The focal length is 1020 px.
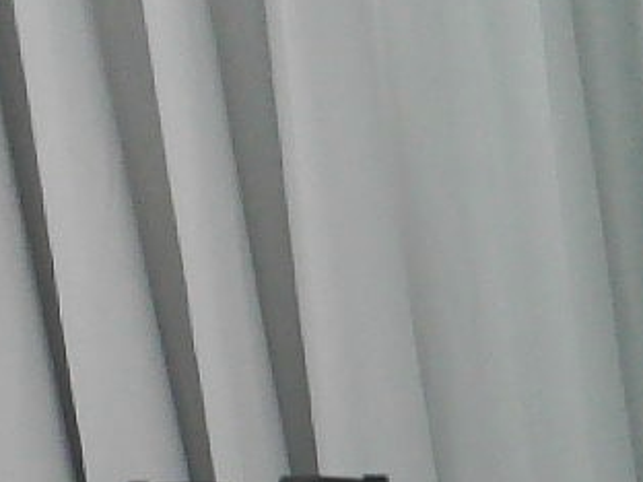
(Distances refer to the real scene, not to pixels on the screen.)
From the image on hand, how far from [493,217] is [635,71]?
0.138 m

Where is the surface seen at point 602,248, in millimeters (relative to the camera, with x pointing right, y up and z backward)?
(188, -6, -701)

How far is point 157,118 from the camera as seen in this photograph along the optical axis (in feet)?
2.263

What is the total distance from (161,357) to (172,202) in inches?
4.13

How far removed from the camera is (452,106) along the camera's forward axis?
0.707 m

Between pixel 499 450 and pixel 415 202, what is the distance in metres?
0.181

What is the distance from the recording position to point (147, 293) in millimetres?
676

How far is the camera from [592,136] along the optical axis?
723mm

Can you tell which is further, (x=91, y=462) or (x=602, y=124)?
(x=602, y=124)

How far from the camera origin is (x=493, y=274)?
2.316 ft

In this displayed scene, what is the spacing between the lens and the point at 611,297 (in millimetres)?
700

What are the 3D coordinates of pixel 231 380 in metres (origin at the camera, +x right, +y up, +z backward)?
(-0.059, -0.092, -0.662)

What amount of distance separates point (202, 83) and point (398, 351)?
0.220 metres

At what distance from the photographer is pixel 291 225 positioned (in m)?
0.676

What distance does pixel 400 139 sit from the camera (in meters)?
0.703

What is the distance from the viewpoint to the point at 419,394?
68.8cm

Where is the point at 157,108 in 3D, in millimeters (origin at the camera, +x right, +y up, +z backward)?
(-109, 88, -676)

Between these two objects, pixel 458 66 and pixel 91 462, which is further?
pixel 458 66

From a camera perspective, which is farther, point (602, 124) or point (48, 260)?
point (602, 124)

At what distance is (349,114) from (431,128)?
6.3 centimetres

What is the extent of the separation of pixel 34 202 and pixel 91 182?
50mm
